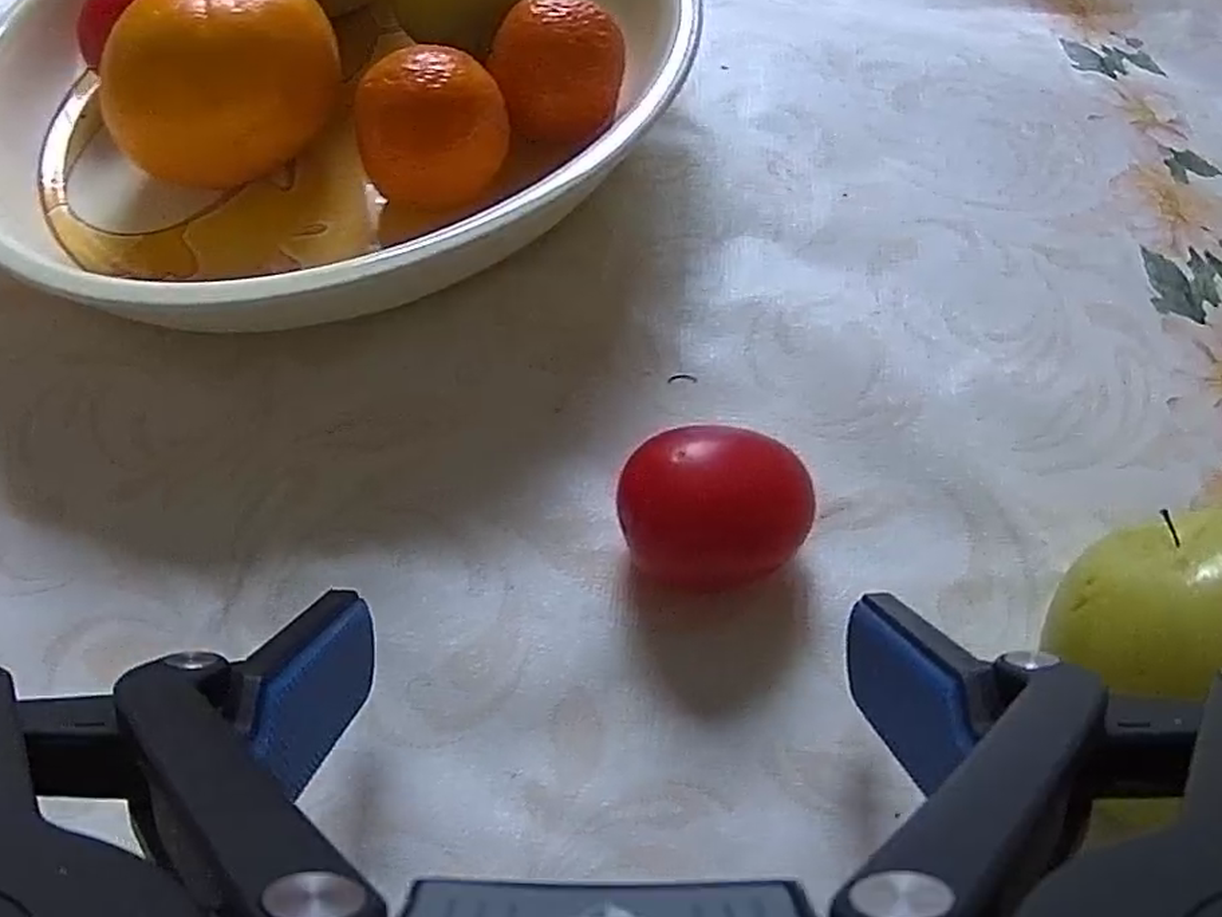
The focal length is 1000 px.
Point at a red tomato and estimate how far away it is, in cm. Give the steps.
Pixel: (714, 504)
Opposite edges: (615, 509), (816, 509)
Span in the image = 816 - 615 = 201 px
Physical span ~ 3.4 cm
Distance = focal length * physical span / span in the image = 1000 * 3.4 / 201 = 16.9 cm
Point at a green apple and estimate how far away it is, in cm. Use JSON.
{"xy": [1194, 609], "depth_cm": 12.2}
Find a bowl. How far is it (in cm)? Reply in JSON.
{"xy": [269, 306], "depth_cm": 17.4}
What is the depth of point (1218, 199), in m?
0.236
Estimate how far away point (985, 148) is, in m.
0.246
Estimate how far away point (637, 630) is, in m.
0.169
